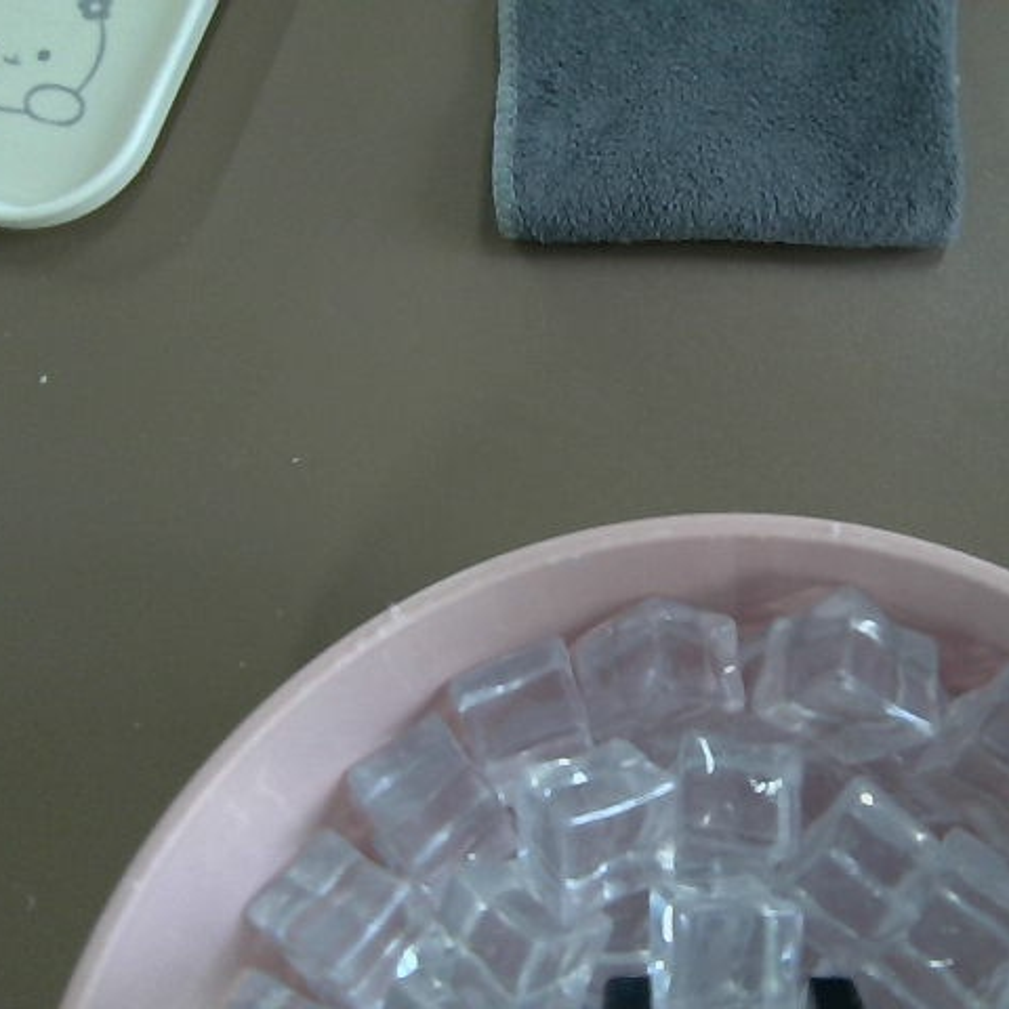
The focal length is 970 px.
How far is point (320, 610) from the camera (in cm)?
24.8
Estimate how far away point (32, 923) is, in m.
0.234
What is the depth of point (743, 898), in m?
0.171
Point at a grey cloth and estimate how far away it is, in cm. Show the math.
Location: (673, 120)
Opposite edges: (497, 122), (955, 122)
Span in the image = 955 − 497 = 458 px
Actual span ≈ 12.0 cm
Distance from the camera = focal length × actual span ÷ span in the image = 970 × 12.0 ÷ 458 = 25.4 cm
